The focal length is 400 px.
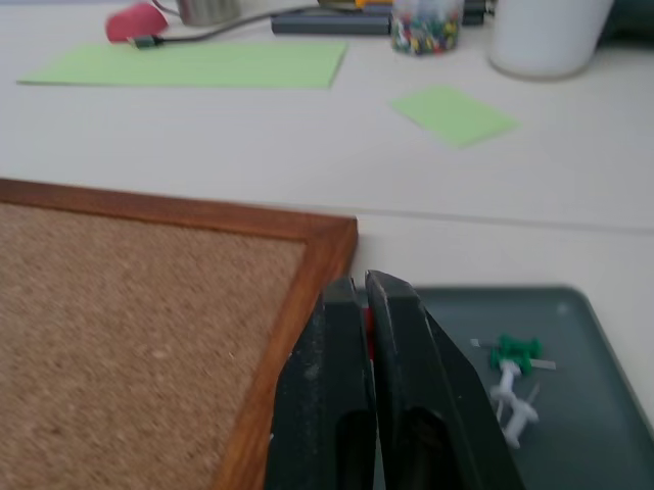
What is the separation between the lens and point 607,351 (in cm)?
15.1

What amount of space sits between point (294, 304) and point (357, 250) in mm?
45

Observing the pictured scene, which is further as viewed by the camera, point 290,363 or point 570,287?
point 570,287

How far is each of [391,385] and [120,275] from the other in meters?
0.156

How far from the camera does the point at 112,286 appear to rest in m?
0.177

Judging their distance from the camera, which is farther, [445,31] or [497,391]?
[445,31]

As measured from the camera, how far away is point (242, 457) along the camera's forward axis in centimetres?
12.2

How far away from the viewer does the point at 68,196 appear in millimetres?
223

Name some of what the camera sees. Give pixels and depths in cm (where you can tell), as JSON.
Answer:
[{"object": "grey tray", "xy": [582, 408]}, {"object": "green pushpin", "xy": [515, 353], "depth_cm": 15.8}]

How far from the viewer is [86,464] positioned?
0.409 feet

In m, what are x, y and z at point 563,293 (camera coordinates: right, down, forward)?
(0.104, 0.021, 0.171)

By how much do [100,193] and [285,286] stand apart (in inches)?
5.04

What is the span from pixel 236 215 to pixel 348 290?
0.128 meters

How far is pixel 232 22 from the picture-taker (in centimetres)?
47.1

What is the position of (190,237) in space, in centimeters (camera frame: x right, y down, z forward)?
(-6.3, -0.3, 19.4)

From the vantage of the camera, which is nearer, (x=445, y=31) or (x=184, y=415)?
(x=184, y=415)

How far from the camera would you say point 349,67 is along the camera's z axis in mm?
369

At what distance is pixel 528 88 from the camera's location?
12.65 inches
